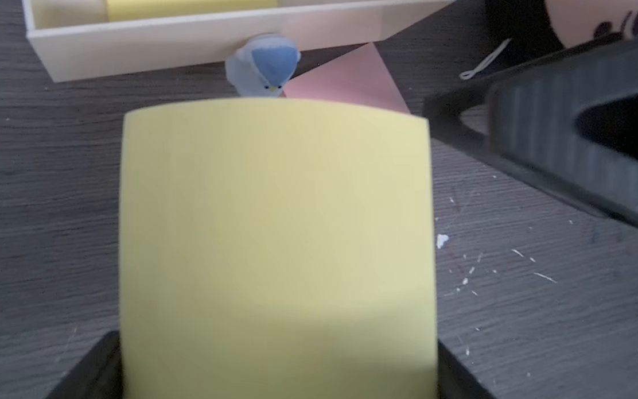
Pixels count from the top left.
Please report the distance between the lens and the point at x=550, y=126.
8.9 cm.
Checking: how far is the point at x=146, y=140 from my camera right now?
The camera is 7.2 cm from the point at x=146, y=140.
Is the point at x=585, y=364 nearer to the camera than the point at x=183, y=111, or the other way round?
Looks like the point at x=183, y=111.
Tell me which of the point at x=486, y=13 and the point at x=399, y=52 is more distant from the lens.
The point at x=486, y=13 is deeper.
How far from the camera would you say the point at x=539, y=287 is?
It's 30.6 cm away.
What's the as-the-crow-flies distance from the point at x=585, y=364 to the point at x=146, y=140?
That's roughly 34.0 cm.
